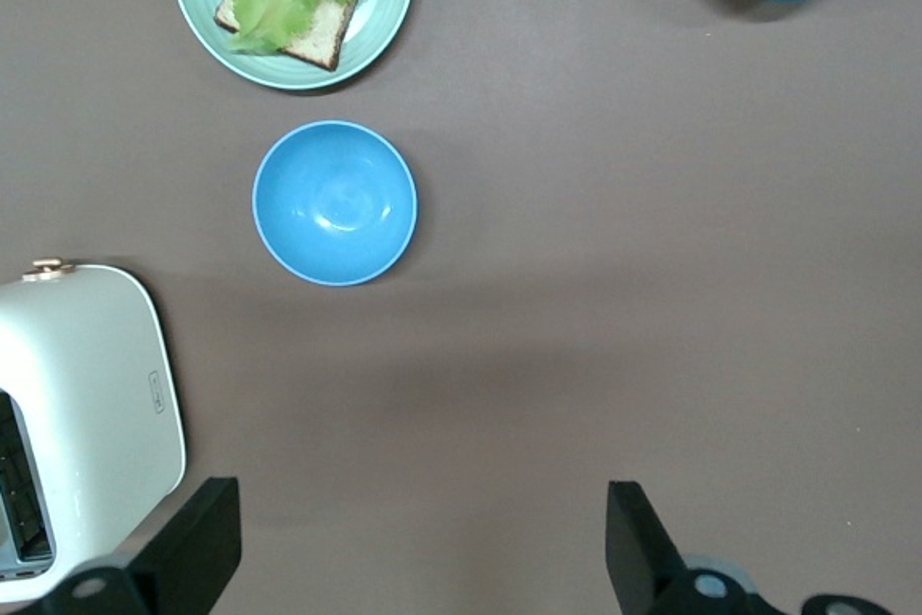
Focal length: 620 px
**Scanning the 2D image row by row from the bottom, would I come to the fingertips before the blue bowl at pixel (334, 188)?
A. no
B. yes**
B.

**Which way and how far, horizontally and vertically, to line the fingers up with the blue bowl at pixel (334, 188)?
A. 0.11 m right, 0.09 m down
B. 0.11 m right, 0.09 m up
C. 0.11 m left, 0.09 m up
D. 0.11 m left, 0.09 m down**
C.

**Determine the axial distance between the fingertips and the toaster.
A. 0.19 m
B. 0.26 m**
B.

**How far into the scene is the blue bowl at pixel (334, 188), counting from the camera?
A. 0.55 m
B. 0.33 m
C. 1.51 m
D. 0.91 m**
A.

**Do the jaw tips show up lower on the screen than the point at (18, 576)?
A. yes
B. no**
B.

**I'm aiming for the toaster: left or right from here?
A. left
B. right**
A.

